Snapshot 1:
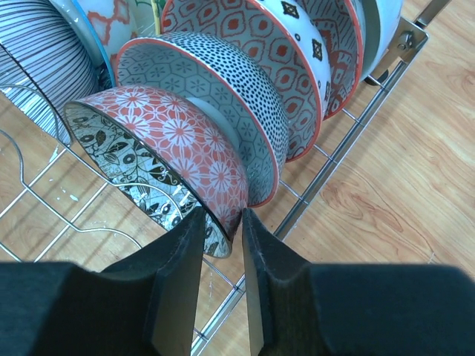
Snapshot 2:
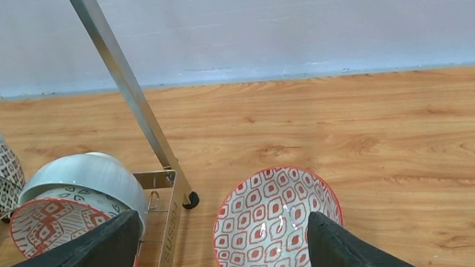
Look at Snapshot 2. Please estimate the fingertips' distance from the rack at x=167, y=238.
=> 20.9 cm.
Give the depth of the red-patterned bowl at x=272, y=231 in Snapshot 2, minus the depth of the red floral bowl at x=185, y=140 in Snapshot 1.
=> 23.5 cm.
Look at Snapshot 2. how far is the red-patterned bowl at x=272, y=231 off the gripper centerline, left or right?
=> Right 4.1 cm.
